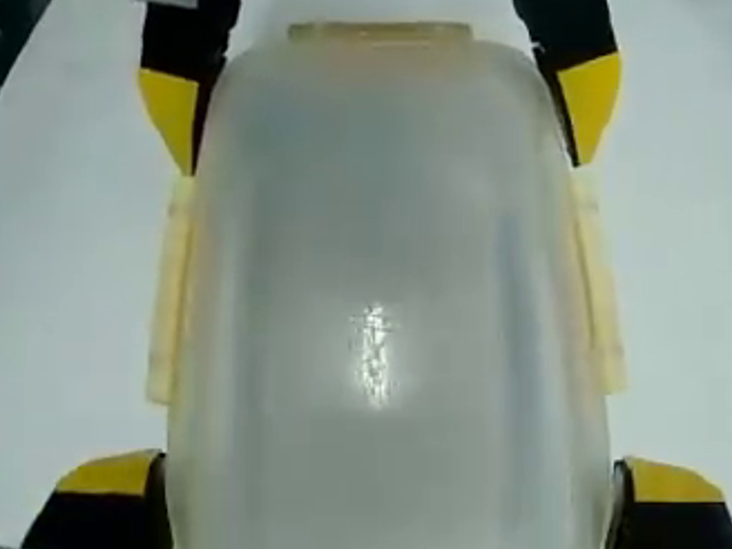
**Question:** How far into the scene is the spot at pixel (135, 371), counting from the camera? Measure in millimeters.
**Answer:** 182 millimeters.

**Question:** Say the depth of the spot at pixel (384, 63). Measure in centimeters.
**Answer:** 17.0 centimeters.

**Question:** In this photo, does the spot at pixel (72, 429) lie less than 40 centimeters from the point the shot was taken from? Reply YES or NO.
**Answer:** YES.

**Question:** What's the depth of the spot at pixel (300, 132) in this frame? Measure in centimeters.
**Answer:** 16.4 centimeters.

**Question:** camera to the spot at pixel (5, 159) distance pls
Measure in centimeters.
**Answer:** 22.0 centimeters.

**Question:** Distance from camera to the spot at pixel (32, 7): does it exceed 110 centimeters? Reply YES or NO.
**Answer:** NO.

